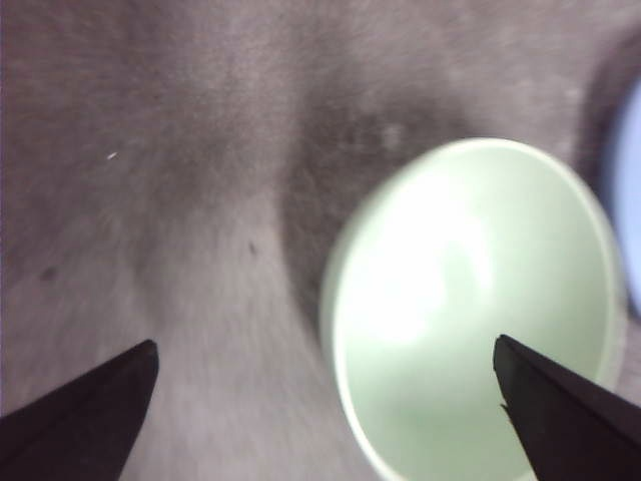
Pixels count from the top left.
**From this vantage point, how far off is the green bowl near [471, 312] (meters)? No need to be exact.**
Seen from the camera, the green bowl near [471, 312] lies at a depth of 0.22m.

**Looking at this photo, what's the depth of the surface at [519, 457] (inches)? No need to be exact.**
The surface at [519, 457] has a depth from the camera of 7in.

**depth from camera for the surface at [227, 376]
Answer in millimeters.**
The surface at [227, 376] has a depth from the camera of 187mm.

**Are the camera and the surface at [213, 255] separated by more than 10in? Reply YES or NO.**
NO.

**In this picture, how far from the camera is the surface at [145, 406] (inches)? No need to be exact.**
Looking through the camera, the surface at [145, 406] is about 5in away.

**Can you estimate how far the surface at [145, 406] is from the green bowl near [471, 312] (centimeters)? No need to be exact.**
The 3D distance between the green bowl near [471, 312] and the surface at [145, 406] comes to 15cm.

